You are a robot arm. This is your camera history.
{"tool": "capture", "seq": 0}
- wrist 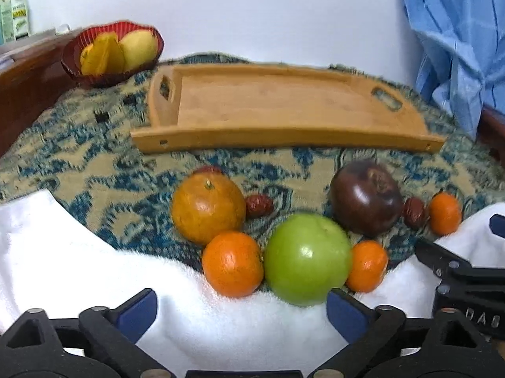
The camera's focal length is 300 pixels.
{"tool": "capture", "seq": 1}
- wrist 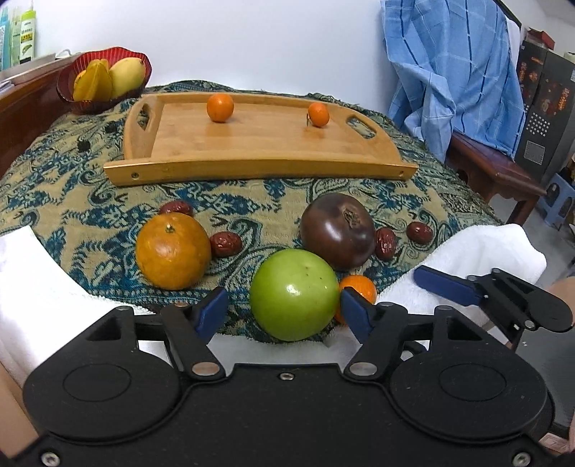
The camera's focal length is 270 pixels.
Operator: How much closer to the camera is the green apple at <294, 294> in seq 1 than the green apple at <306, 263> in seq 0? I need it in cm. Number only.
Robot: 3.4
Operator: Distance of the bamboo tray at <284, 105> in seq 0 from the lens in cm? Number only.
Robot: 37.9
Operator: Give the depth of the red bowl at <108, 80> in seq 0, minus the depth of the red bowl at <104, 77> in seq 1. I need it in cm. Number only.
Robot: 12.0
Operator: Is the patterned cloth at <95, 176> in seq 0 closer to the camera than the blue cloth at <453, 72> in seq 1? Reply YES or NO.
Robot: YES
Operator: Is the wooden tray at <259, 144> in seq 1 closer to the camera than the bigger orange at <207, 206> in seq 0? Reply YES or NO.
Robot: NO
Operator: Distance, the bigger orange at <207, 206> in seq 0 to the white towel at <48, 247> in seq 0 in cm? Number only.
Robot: 13.2
